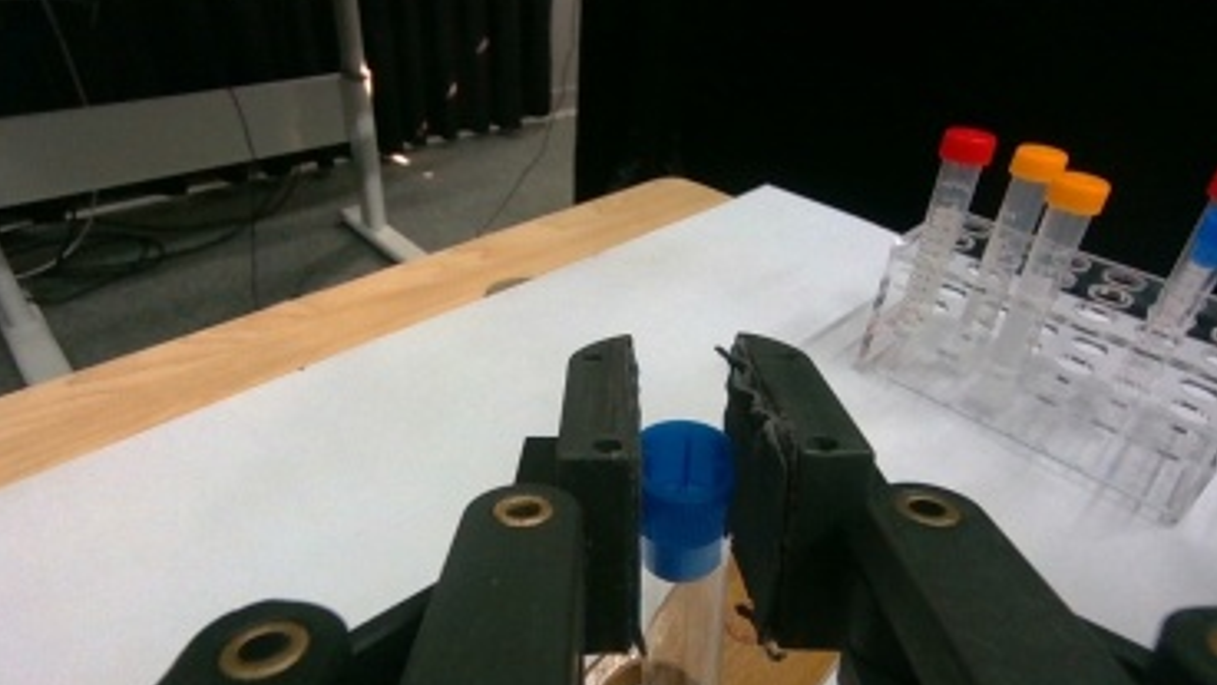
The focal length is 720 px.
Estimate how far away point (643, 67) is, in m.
1.41
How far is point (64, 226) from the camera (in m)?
1.69
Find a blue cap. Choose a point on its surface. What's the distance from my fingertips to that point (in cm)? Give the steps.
Where the fingertips would meet: pixel (680, 416), depth ≈ 11.2 cm
Blue cap: pixel (686, 448), depth ≈ 9.3 cm
Ahead = object depth - fingertip depth = 9.3 - 11.2 = -1.9 cm
Right of the fingertips ≈ -0.1 cm
Down from the fingertips ≈ 0.3 cm
Total distance = sqrt(ahead^2 + right^2 + down^2) = sqrt((-1.9)^2 + (-0.1)^2 + 0.3^2) = 1.9 cm
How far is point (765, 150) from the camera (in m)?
1.26
